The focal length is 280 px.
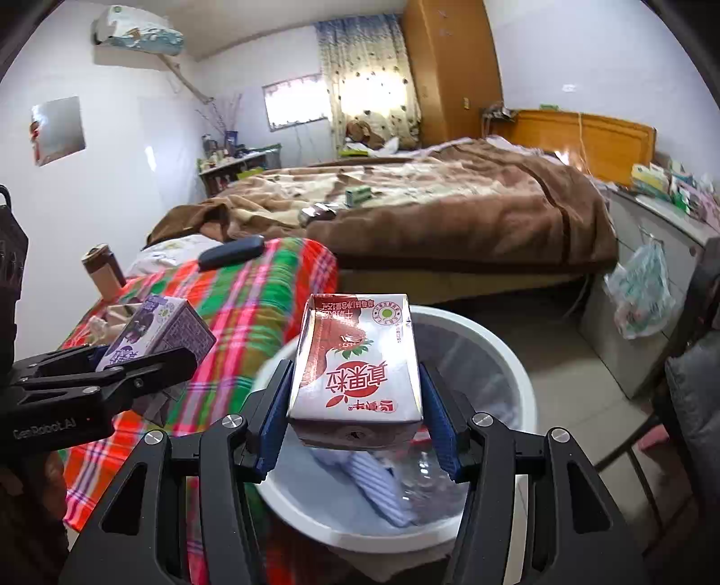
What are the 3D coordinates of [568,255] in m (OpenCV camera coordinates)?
(0.620, -0.124, 0.616)

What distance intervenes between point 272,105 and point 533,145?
2.330 metres

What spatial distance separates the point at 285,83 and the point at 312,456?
295.2cm

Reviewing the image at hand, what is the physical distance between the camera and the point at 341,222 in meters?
0.704

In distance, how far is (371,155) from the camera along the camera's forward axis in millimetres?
2123

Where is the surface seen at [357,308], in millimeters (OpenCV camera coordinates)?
(2, 4, 136)

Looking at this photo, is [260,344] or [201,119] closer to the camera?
[260,344]

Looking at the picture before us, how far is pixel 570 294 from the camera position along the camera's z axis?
71.8cm

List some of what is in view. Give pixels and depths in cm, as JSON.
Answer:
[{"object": "bin", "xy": [480, 367], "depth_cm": 24.5}, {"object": "red carton", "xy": [355, 360], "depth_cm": 11.2}]

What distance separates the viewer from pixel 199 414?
8.46 inches

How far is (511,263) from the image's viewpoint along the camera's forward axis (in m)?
0.656

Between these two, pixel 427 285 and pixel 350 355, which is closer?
pixel 350 355

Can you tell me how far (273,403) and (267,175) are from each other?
73.60 inches

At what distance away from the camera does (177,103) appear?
1617 millimetres

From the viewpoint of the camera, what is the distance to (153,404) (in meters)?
0.110

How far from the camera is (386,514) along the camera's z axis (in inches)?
8.19

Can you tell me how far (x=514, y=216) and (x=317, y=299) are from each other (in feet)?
2.359

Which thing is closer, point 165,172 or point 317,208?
point 317,208
